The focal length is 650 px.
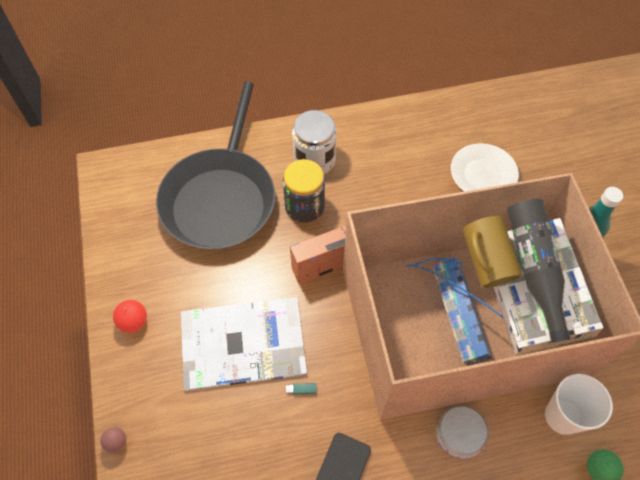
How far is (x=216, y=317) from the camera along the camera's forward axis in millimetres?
1223

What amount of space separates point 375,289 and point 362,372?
167 millimetres

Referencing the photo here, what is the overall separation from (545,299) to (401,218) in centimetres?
27.4

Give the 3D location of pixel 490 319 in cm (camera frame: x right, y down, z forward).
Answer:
(32.3, 15.0, 123.0)

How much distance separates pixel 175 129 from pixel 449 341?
5.768 ft

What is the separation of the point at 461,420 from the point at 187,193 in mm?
706

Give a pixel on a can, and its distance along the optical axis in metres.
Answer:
[462,432], 1.097 metres

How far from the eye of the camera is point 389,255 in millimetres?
1259

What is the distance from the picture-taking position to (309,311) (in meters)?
1.240

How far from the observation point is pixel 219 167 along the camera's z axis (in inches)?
54.65

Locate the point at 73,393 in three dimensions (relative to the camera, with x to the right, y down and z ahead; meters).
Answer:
(-0.800, 0.498, 2.107)

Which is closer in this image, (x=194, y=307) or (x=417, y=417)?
(x=417, y=417)

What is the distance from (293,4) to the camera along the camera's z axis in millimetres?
2972

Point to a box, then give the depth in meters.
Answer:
(318, 255), 1.194 meters

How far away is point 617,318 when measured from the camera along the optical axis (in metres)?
1.056

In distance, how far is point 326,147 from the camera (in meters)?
1.306

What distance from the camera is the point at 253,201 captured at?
1354 millimetres

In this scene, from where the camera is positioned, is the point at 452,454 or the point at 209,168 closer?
the point at 452,454

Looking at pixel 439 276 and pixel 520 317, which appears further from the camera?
pixel 439 276
